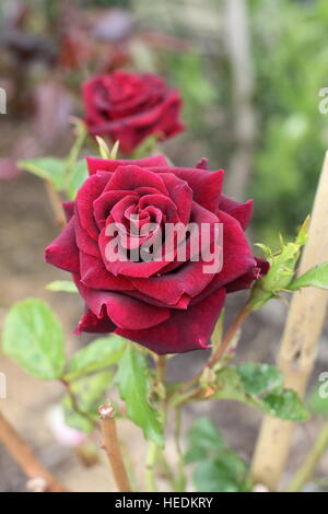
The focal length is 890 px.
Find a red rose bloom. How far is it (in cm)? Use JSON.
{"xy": [160, 282], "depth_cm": 36.7}
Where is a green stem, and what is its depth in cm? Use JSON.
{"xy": [179, 453], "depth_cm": 50.1}
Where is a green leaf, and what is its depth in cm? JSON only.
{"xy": [138, 394], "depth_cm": 42.5}
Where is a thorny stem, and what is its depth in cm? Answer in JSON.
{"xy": [153, 445], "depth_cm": 48.1}
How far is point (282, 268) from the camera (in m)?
0.393
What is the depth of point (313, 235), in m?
0.436
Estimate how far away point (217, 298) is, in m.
0.380
